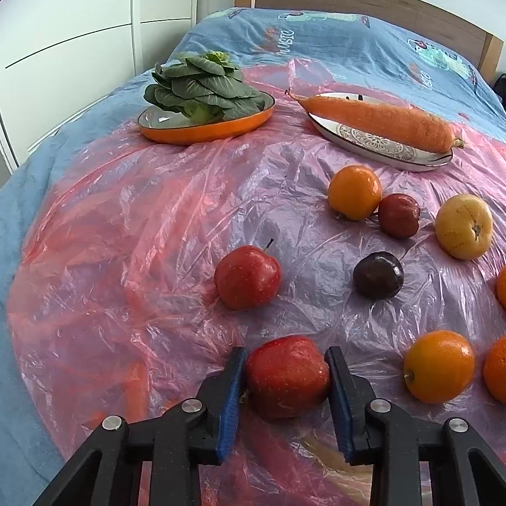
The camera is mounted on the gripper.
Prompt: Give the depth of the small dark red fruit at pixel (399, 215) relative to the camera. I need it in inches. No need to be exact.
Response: About 7 inches.

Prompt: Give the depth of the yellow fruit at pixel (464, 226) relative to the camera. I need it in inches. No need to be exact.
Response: About 6 inches.

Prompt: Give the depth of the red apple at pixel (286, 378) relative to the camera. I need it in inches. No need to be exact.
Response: About 4 inches.

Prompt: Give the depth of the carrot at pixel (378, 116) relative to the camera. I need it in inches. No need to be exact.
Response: About 9 inches.

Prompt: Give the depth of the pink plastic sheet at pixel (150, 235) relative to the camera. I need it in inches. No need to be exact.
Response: About 6 inches.

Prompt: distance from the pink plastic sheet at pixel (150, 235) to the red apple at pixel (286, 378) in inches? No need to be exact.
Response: About 4 inches.

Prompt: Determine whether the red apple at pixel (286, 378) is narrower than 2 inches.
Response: Yes.

